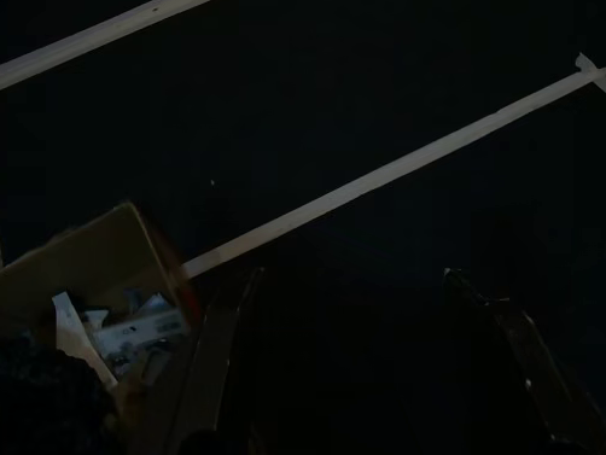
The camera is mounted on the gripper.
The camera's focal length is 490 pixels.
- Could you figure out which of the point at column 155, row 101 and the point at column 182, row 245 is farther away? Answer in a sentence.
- For the point at column 155, row 101 versus the point at column 182, row 245, the deeper object is the point at column 155, row 101.
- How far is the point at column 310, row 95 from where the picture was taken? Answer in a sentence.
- From where the picture was taken, the point at column 310, row 95 is about 33.7 inches away.
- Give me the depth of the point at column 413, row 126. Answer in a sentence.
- From the lens, the point at column 413, row 126 is about 32.0 inches away.
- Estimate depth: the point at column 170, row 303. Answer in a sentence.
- The z-distance from the camera to the point at column 170, row 303 is 27.3 inches.
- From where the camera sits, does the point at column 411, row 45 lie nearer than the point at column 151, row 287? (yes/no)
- no
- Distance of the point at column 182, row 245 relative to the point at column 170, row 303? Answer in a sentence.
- The point at column 170, row 303 and the point at column 182, row 245 are 4.1 inches apart.
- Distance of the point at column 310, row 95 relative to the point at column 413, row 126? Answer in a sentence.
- The actual distance between the point at column 413, row 126 and the point at column 310, row 95 is close to 7.3 inches.
